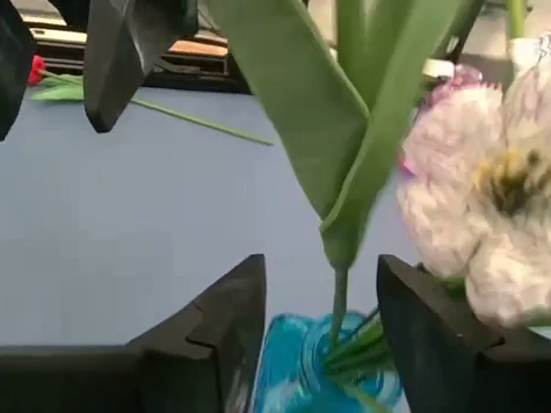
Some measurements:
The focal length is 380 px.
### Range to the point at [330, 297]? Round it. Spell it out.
Thirteen inches

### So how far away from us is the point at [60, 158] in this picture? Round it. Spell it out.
Fifteen inches

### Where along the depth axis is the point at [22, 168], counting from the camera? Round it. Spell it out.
Fifteen inches

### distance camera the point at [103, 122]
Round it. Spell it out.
Four inches

